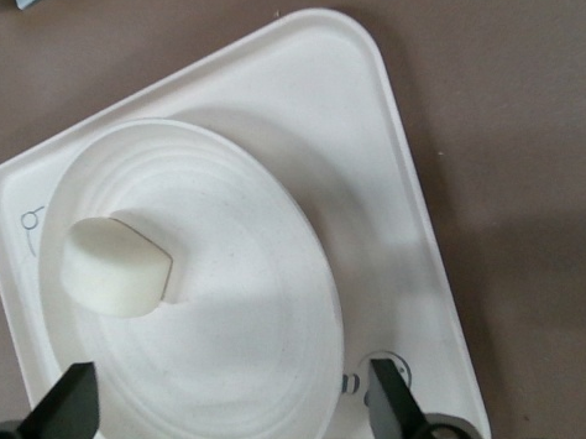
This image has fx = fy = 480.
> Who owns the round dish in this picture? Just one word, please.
Unknown
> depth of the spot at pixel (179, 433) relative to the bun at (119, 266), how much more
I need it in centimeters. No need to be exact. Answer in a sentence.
The spot at pixel (179, 433) is farther from the camera than the bun at (119, 266) by 4 centimeters.
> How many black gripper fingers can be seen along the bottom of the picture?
There are two black gripper fingers.
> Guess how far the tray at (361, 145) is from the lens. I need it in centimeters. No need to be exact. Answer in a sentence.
The tray at (361, 145) sits 21 centimeters from the camera.
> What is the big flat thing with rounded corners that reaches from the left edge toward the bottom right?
A white tray
